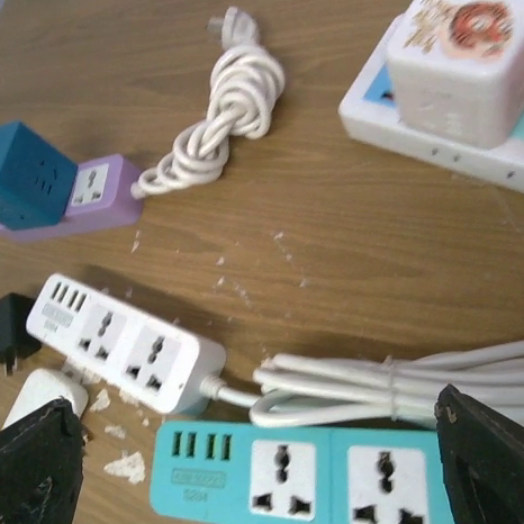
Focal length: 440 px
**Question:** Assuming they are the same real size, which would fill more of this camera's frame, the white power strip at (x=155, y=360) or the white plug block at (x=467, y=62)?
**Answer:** the white plug block

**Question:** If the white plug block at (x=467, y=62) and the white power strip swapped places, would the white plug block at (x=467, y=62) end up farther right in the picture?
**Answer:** no

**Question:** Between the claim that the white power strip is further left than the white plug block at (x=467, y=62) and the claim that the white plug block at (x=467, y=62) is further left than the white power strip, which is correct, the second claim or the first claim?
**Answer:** the first claim

